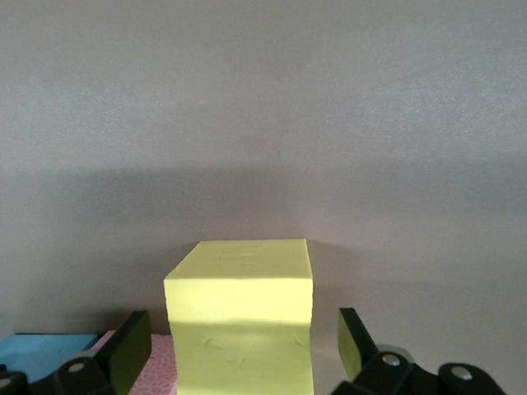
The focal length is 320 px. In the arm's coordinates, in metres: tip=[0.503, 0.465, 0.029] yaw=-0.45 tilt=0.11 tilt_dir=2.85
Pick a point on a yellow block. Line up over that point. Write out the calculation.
Yellow block: at (241, 313)
Where the gripper would land: (244, 314)
Offset right in the picture ≈ 0.005 m
Offset up in the picture ≈ 0.018 m
Picture right, in the arm's axes = (cos(yaw), sin(yaw)) = (cos(-0.45), sin(-0.45)) = (0.900, -0.435)
Picture up, in the arm's axes = (-sin(yaw), cos(yaw)) = (0.435, 0.900)
Move = offset right × picture right + offset up × picture up = 0.005 × (0.900, -0.435) + 0.018 × (0.435, 0.900) = (0.012, 0.014) m
Target = tip + move = (0.503, 0.465) + (0.012, 0.014) = (0.515, 0.479) m
Distance to move = √(0.012² + 0.014²) = 0.018 m
Lined up to begin with (within 0.02 m)? 0.018 < 0.02, so yes
